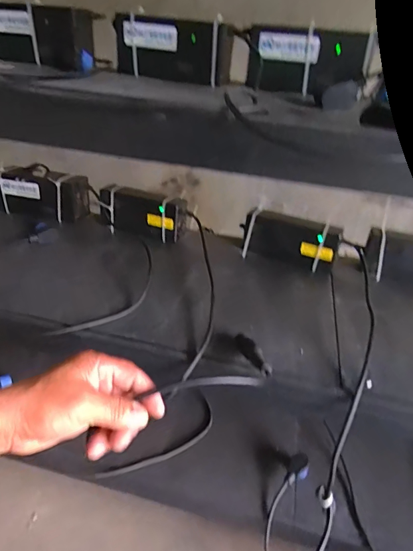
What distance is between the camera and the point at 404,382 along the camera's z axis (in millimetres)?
495

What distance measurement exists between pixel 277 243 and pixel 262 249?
31mm

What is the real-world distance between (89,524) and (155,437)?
0.758 ft

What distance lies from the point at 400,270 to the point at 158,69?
21.26 inches

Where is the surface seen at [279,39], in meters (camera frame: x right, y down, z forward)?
(0.107, -0.345, 0.571)

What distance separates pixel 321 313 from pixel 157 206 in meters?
0.379

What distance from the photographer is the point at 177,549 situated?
724 millimetres

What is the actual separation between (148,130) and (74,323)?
0.966 ft

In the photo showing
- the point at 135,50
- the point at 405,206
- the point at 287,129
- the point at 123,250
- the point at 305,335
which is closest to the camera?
the point at 287,129

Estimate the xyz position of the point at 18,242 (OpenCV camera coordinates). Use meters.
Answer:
(-0.341, -0.060, 0.711)

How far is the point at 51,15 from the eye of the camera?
2.021ft

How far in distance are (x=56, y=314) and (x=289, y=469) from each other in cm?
45.7

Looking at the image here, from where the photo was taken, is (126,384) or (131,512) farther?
(131,512)

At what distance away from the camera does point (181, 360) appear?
504mm

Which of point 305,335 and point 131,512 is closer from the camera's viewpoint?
point 305,335

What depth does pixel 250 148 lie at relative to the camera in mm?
346

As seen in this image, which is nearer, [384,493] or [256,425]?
[384,493]

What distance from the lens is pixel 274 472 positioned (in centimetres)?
68.1

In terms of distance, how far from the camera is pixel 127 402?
1.130ft

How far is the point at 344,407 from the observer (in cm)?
46.6

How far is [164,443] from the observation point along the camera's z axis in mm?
716

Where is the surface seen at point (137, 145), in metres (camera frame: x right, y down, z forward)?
(-0.067, -0.128, 0.382)

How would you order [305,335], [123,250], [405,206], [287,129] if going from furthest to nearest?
[405,206] → [123,250] → [305,335] → [287,129]
